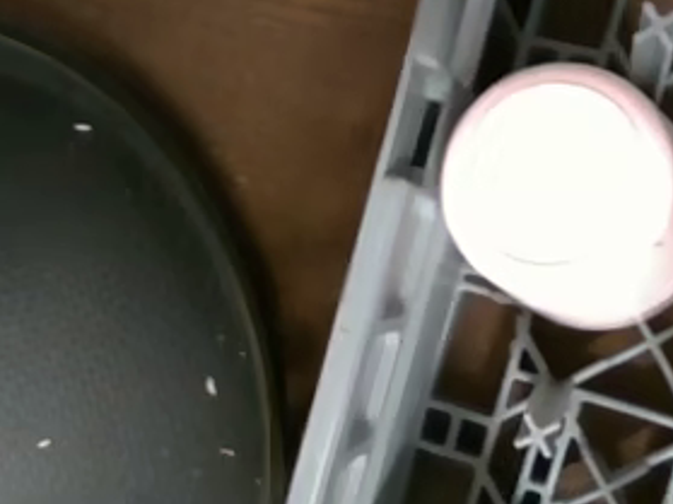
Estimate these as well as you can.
Q1. Need depth of the spot at pixel 473,230 from the camera. Use centimetres. Use a full sentence.
A1. The estimated depth of the spot at pixel 473,230 from the camera is 19 cm.

Q2. What's the depth to the spot at pixel 42,300 (centimetres)? Use a full sentence.
A2. The spot at pixel 42,300 sits 36 cm from the camera.

Q3. If you stretched a string from the spot at pixel 42,300 straight to the spot at pixel 312,1, how long would it be (centimetres)? Use a full sentence.
A3. The Euclidean distance from the spot at pixel 42,300 to the spot at pixel 312,1 measures 17 cm.

Q4. What's the distance from my viewpoint to the spot at pixel 25,394 (centimetres)? Use a full sentence.
A4. Seen from the camera, the spot at pixel 25,394 lies at a depth of 36 cm.

Q5. Does the gap between the lens and the spot at pixel 27,112 exceed 30 cm? True or false?
A5. True

